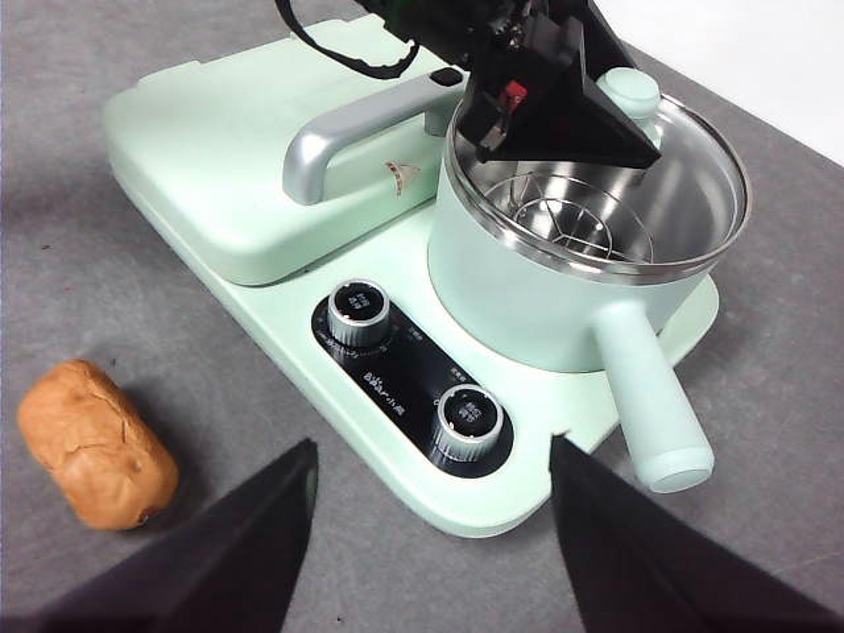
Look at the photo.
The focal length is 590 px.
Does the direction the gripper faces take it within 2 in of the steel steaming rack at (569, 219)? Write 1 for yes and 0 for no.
0
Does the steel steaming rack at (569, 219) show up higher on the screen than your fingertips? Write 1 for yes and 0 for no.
1
